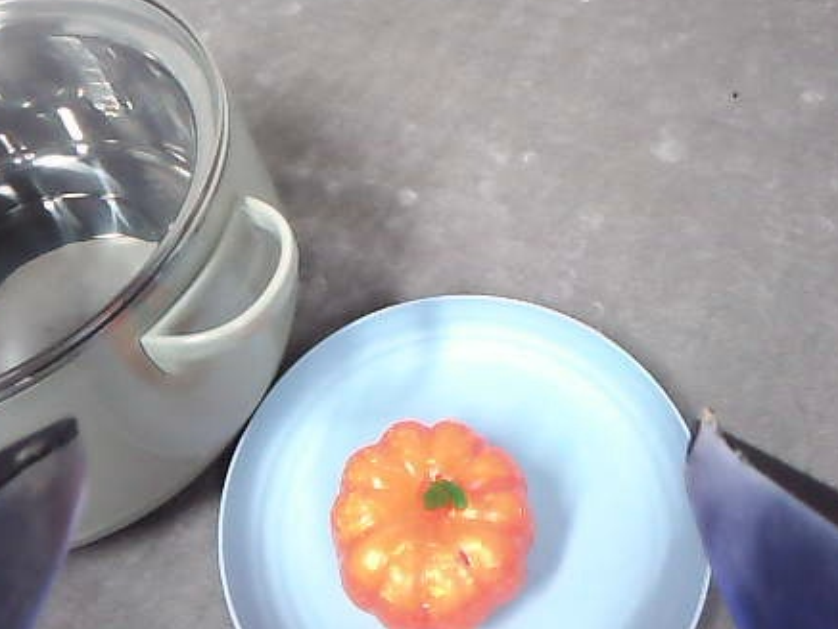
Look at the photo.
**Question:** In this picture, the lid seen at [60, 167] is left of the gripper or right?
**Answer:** Left.

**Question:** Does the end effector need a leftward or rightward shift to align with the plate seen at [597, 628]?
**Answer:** Right.

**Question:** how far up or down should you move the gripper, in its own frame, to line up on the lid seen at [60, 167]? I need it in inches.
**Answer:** Down 1.4 inches.

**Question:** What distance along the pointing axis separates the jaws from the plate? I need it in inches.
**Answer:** Approx. 5.9 inches.

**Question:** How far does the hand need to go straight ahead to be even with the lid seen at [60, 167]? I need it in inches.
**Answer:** Approx. 12.6 inches.

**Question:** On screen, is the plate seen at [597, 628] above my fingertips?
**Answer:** No.

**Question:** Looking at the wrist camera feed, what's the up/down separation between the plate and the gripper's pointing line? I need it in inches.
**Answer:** Down 7.0 inches.

